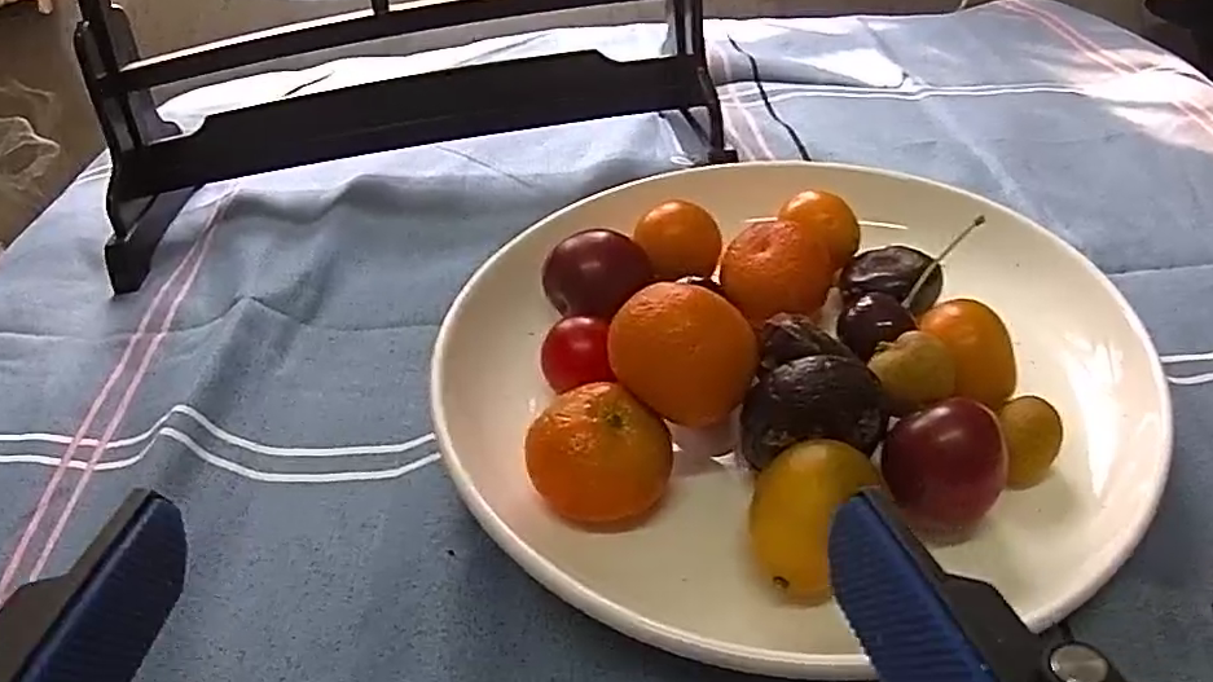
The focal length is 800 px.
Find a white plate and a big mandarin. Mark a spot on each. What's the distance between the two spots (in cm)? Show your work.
White plate: pixel (671, 580), depth ~ 20.6 cm
Big mandarin: pixel (685, 352), depth ~ 22.2 cm
Gap across the image ~ 6.2 cm
Depth gap = 22.2 - 20.6 = 1.6 cm
Total distance = sqrt(gap across the image**2 + depth gap**2) = sqrt(6.2**2 + 1.6**2) = 6.4 cm
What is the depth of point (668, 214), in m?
0.312
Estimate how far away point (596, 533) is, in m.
0.223
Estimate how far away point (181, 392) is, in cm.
29.6
